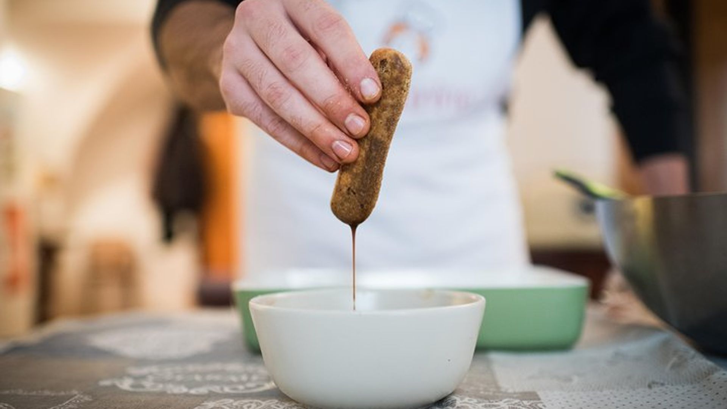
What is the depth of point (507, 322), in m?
0.574
